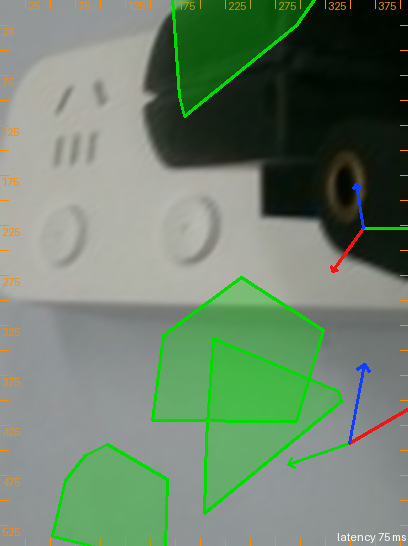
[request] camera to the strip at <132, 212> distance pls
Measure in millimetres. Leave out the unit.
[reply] 199
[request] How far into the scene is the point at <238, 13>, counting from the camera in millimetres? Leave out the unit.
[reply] 86
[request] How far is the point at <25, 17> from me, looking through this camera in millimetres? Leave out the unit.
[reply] 293
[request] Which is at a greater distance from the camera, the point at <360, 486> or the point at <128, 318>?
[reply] point at <128, 318>
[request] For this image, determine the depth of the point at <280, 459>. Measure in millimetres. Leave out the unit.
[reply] 203
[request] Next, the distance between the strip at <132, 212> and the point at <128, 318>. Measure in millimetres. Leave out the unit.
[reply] 50
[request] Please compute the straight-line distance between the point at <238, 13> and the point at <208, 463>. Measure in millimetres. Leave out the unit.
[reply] 150
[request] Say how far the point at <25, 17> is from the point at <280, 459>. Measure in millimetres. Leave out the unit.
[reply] 182
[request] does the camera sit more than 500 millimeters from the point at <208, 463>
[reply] no
